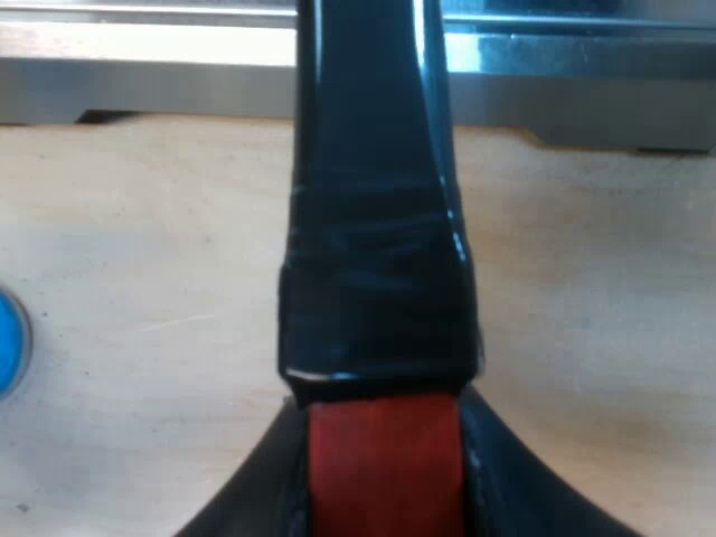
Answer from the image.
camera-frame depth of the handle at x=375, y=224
3.6 in
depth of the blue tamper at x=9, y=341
9.8 in
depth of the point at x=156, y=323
10.3 in
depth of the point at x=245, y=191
10.6 in
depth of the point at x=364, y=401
3.6 in
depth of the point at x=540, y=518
2.8 in
